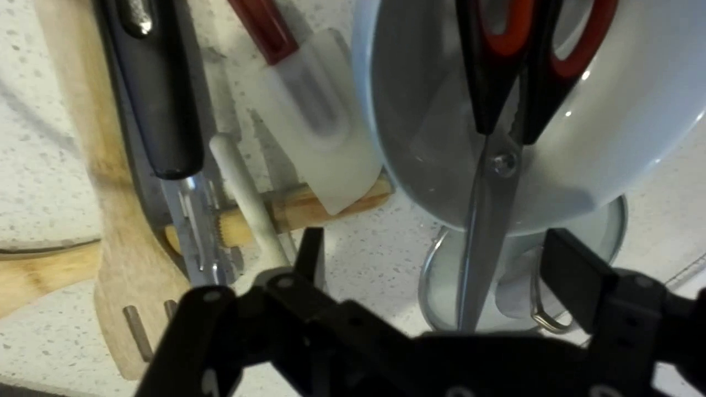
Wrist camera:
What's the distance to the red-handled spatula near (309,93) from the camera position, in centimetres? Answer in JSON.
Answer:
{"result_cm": 19.6}
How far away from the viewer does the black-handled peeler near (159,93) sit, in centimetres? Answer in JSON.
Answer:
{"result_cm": 17.0}
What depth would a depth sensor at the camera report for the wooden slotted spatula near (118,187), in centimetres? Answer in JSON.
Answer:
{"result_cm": 18.3}
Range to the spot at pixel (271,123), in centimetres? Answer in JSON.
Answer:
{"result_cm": 19.9}
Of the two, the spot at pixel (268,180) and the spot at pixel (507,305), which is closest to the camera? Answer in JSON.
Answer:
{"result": "spot at pixel (268,180)"}
